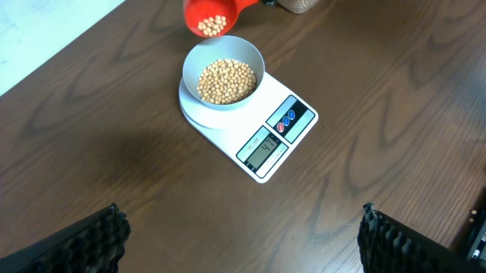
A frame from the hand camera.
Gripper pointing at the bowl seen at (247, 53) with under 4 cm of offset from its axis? yes
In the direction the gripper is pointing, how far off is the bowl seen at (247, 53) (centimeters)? Approximately 33.8 cm.
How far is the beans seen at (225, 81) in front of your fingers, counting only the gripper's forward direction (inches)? I'd say 12.7 in.
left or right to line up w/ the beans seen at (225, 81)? From what I can see, left.
